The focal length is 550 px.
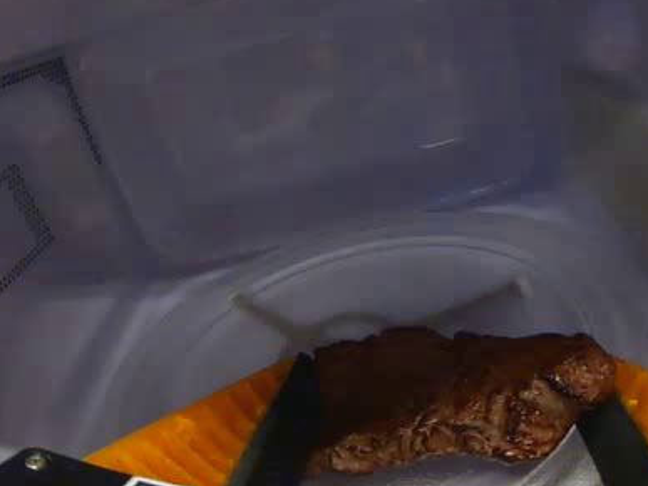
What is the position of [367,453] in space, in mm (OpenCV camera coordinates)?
(7, 56, 115)

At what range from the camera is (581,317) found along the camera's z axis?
20.0 centimetres

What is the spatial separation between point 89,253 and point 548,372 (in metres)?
0.298

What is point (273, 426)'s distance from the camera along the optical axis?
0.359 feet

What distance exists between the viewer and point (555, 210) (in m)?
0.269

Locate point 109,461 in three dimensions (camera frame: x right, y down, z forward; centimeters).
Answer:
(-4.4, 5.1, 9.1)

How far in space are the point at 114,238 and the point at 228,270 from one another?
83 millimetres

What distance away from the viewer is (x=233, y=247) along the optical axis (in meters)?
0.353

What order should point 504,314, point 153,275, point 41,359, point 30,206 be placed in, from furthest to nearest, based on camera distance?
point 153,275
point 30,206
point 41,359
point 504,314

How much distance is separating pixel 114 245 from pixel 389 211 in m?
0.184

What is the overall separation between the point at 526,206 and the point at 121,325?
250 mm

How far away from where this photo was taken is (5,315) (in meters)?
0.243

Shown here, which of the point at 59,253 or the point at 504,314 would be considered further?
the point at 59,253

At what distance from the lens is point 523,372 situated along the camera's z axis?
11.1cm

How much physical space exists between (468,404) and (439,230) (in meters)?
0.196

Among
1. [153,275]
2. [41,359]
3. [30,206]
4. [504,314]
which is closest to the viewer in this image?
[504,314]

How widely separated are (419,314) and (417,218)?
0.315ft

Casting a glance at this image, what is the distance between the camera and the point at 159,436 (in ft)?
0.343

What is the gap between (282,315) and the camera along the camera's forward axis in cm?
27.1

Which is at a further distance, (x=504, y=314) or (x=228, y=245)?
(x=228, y=245)

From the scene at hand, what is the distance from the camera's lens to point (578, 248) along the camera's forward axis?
0.237 m

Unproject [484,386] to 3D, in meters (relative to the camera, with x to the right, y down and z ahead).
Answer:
(0.034, 0.038, 0.113)

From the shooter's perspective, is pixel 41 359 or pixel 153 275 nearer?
pixel 41 359
